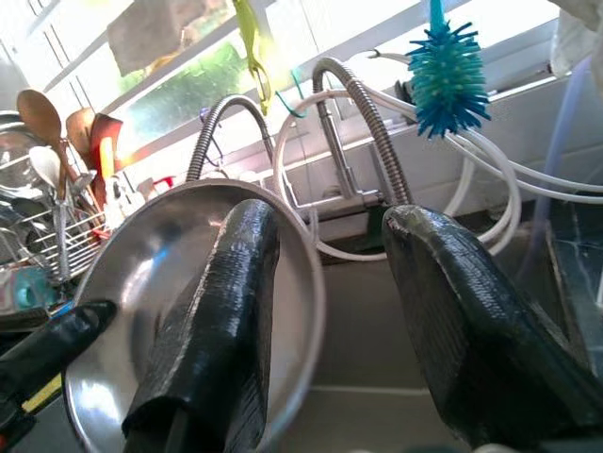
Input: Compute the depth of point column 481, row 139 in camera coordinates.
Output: ~31.5 cm
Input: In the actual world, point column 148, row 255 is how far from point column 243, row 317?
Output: ~19.5 cm
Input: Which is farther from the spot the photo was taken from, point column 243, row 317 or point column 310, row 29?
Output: Point column 310, row 29
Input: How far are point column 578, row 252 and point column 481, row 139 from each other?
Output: ~12.4 cm
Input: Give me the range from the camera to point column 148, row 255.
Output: ~23.3 cm
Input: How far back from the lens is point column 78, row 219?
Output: ~73.0 cm
